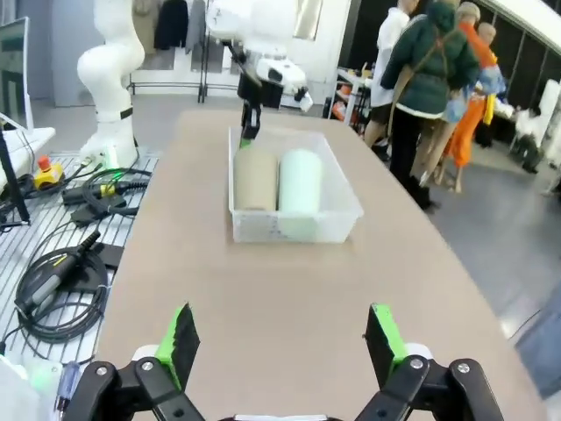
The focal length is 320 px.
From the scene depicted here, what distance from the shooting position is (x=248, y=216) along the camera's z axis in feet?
1.50

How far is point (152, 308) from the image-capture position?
1.251ft

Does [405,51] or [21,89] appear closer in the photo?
[21,89]

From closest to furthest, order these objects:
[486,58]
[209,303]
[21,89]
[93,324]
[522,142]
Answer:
[209,303] → [93,324] → [21,89] → [486,58] → [522,142]

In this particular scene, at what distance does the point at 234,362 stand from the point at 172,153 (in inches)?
21.65

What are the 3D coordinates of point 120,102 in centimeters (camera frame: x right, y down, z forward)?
(-45.2, -33.5, 76.8)

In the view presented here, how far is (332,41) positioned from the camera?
367.9 centimetres

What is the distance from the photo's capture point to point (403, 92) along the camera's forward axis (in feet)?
5.78

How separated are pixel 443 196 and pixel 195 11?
133.75 inches

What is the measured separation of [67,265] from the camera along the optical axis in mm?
524

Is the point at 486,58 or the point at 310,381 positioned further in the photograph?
the point at 486,58

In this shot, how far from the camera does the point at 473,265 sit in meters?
1.90

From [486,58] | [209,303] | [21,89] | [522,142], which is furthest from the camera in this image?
[522,142]

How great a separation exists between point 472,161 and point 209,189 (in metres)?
4.00

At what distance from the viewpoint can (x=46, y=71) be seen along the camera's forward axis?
3.11 m

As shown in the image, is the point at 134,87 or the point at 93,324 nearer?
the point at 93,324

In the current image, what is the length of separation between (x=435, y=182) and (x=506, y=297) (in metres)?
1.41

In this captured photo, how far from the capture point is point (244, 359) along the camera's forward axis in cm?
34.7

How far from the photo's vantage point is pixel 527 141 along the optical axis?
12.346 ft

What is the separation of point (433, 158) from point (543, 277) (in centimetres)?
134.1

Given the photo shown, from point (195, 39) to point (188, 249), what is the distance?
3.74 m

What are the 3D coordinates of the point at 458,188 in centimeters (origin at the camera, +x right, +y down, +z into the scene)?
(169.3, -32.3, 271.4)

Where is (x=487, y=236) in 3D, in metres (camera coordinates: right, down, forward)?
(1.676, 0.117, 2.215)
